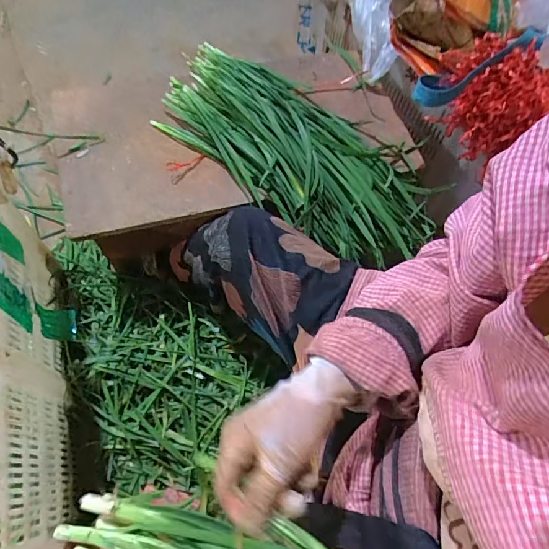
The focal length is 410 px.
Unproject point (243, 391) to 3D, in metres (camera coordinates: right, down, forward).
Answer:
(-0.053, 0.202, 0.705)

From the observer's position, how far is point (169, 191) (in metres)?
0.64

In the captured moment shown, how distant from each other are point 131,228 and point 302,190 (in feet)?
0.87

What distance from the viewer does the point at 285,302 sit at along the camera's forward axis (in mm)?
480

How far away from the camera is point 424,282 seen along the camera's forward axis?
0.35 meters

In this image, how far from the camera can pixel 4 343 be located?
0.51 meters

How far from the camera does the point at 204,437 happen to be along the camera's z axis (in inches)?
27.04

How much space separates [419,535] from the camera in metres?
0.29

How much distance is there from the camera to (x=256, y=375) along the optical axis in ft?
2.38

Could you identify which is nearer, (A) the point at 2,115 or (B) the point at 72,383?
(B) the point at 72,383

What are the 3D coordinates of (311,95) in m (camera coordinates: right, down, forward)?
(0.065, -0.316, 0.723)

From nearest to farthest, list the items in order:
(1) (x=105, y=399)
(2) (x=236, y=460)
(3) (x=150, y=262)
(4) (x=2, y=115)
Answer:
(2) (x=236, y=460) → (1) (x=105, y=399) → (3) (x=150, y=262) → (4) (x=2, y=115)

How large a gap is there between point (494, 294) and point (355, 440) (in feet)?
0.67

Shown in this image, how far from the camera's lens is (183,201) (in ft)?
2.05

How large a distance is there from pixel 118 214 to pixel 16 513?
0.40 metres

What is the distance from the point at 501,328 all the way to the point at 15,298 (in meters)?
0.59

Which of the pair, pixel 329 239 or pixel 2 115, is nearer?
pixel 329 239

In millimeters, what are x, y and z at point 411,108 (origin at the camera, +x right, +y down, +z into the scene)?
(273, -333, 819)

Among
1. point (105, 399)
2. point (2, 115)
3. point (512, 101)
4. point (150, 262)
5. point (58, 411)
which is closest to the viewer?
point (512, 101)

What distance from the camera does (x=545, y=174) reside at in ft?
0.82

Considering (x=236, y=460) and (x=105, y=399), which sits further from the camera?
(x=105, y=399)

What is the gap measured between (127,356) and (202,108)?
0.43 m

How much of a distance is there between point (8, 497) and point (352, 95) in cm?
77.8
